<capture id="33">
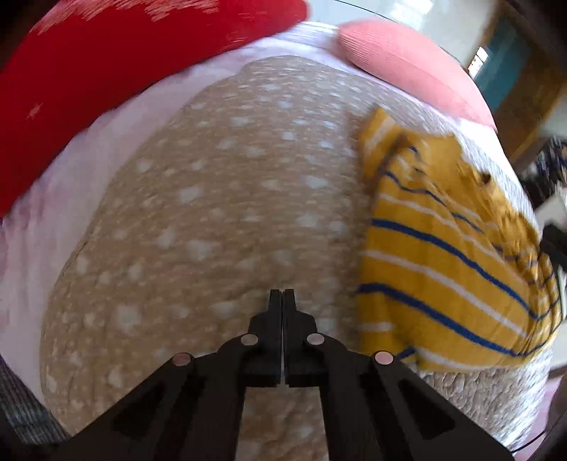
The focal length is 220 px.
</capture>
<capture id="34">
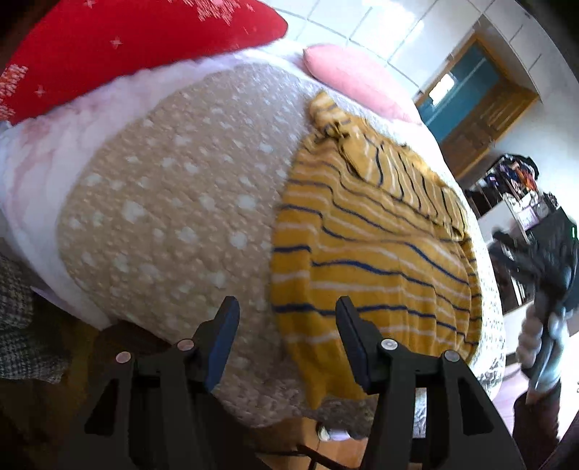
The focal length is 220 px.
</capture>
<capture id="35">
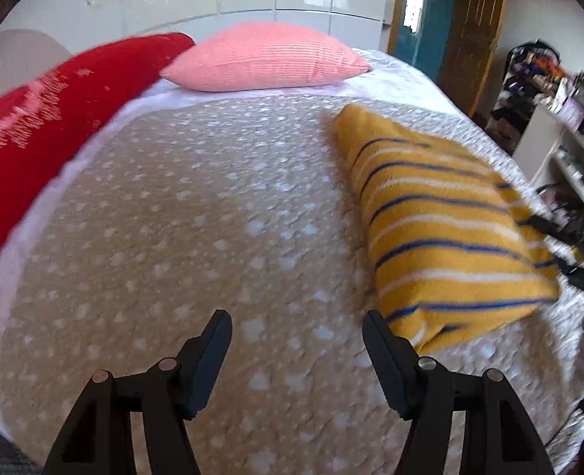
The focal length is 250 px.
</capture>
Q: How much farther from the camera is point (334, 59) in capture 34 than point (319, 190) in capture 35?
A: 6.7 in.
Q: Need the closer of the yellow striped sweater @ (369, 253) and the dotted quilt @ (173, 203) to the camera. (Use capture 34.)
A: The dotted quilt.
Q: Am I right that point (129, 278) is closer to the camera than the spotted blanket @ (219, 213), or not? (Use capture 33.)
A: Yes.
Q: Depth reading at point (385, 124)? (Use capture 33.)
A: 7.6 in.
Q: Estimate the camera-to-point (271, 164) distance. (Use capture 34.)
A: 8.8 in.
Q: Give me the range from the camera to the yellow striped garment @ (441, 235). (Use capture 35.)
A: 5.9 in.
